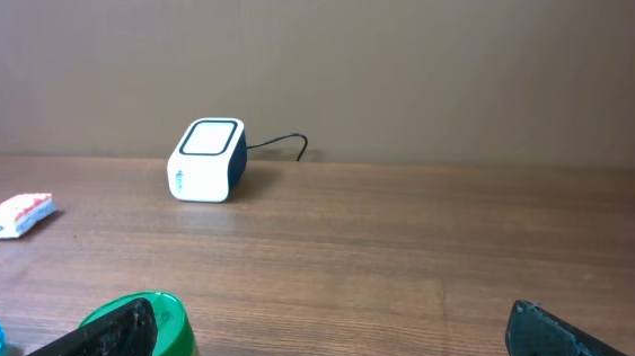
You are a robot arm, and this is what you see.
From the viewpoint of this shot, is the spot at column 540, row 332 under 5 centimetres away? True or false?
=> false
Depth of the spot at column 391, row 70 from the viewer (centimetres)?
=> About 57.5 centimetres from the camera.
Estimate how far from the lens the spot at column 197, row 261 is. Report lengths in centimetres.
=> About 40.6 centimetres.
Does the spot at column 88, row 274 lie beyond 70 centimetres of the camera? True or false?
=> false
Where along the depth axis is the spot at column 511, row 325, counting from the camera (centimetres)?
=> Approximately 9.1 centimetres.
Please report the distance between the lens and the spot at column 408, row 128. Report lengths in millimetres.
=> Roughly 613 millimetres.
